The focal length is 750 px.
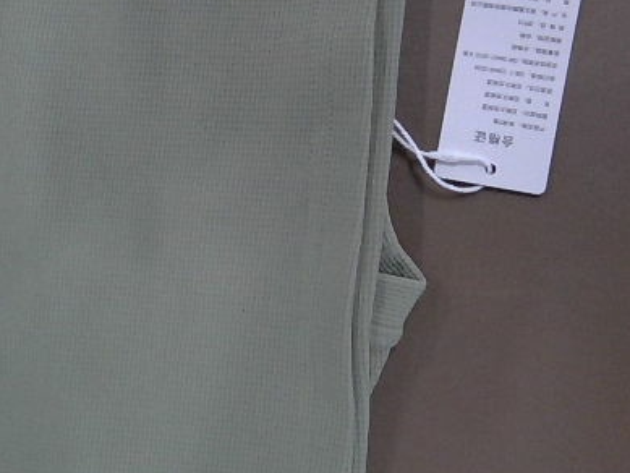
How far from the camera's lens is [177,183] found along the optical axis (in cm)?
28.8

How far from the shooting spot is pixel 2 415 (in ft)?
0.985

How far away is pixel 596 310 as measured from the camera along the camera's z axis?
0.901ft

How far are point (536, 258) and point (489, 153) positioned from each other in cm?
4.2

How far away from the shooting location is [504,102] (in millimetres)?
275

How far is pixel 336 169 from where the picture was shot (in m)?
0.280

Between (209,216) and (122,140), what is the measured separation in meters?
0.046

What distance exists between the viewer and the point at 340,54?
275mm

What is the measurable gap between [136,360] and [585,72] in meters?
0.200

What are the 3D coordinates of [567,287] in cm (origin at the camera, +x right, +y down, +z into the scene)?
(9.1, 1.8, 27.6)

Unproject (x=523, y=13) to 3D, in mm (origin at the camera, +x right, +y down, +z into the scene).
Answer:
(76, -81, 272)

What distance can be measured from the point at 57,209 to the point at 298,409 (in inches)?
4.82

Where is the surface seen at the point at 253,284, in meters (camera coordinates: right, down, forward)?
(-0.024, 0.018, 0.286)

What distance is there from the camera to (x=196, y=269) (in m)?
0.288

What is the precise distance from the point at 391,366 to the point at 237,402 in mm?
60

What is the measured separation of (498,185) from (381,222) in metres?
0.044

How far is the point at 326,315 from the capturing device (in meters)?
0.280

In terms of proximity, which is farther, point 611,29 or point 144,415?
point 144,415

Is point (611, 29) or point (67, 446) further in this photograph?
point (67, 446)

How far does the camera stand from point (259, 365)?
0.942ft
